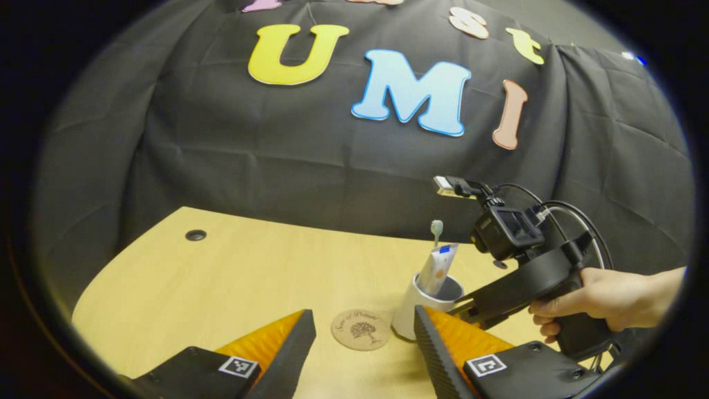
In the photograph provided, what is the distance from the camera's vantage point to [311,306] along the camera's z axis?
0.341m

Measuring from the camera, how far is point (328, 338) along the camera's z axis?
27.5cm

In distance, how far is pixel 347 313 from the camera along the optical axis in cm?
33.8

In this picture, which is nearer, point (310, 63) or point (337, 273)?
point (337, 273)

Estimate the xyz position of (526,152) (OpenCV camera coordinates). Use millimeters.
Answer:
(758, -258, 753)

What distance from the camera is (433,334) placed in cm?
9.3

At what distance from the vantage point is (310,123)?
2.291 ft

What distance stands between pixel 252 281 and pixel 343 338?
0.210m

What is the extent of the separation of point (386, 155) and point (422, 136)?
162mm

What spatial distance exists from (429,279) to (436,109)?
70.0cm

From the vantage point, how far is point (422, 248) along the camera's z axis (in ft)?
2.185

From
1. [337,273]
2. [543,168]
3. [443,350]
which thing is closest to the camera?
[443,350]

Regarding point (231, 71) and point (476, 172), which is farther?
point (476, 172)

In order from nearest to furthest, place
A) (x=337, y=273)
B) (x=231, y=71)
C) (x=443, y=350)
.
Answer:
(x=443, y=350) < (x=337, y=273) < (x=231, y=71)

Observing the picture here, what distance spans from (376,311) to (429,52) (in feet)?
3.182

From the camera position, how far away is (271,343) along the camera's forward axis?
3.35 inches

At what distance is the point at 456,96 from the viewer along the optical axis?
70.1 cm

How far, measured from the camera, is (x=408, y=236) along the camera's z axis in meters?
0.843

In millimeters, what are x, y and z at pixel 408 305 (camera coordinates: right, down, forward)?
(77, 173, 279)

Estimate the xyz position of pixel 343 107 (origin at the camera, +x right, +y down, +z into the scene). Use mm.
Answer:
(-40, -360, 701)

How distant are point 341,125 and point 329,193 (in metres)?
0.269

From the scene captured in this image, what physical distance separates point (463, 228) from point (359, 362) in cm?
79.0
